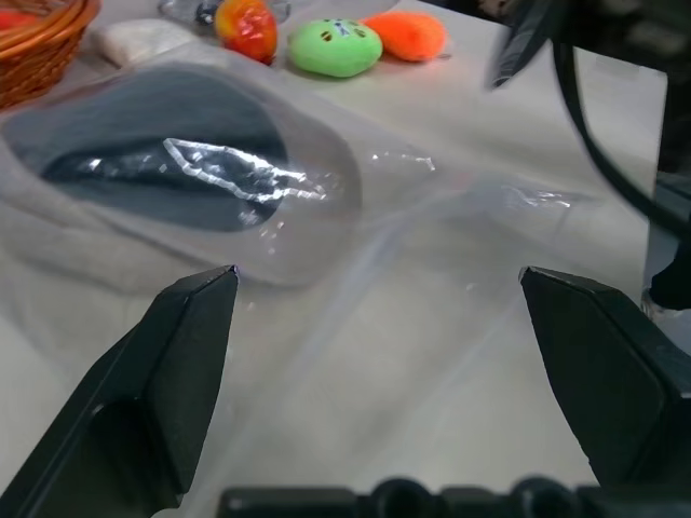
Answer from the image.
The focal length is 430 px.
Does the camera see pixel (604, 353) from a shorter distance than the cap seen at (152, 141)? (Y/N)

Y

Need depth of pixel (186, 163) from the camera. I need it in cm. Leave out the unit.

23.0

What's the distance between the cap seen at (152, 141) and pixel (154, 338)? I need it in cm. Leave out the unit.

19.8

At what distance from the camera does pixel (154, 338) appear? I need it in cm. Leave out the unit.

6.5

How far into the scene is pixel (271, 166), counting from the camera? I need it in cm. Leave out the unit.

25.9

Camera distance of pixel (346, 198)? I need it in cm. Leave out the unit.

29.6

